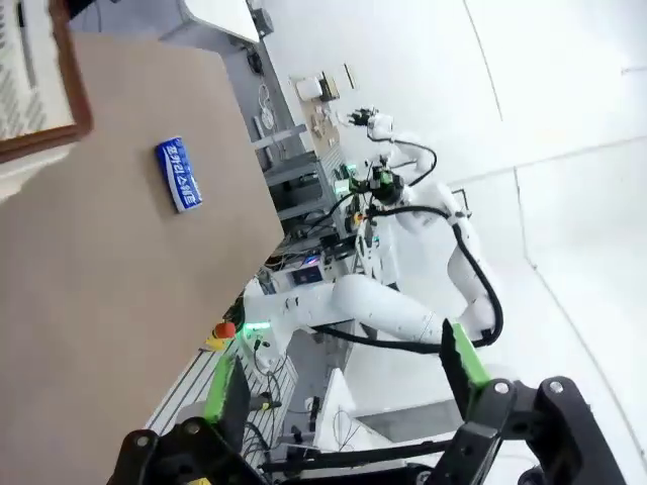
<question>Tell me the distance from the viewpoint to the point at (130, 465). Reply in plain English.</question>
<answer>Relative to the camera, the point at (130, 465) sits at a depth of 3.2 inches.</answer>
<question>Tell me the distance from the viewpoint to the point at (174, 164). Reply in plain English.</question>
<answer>Relative to the camera, the point at (174, 164) sits at a depth of 23.6 inches.</answer>
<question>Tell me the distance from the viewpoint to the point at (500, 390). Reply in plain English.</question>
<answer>Relative to the camera, the point at (500, 390) sits at a depth of 3.9 inches.</answer>
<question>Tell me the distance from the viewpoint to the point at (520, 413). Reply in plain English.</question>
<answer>Relative to the camera, the point at (520, 413) sits at a depth of 3.7 inches.</answer>
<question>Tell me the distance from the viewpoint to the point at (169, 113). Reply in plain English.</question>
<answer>Relative to the camera, the point at (169, 113) sits at a depth of 25.8 inches.</answer>
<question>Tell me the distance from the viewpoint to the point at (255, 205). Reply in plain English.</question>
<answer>Relative to the camera, the point at (255, 205) sits at a depth of 37.4 inches.</answer>
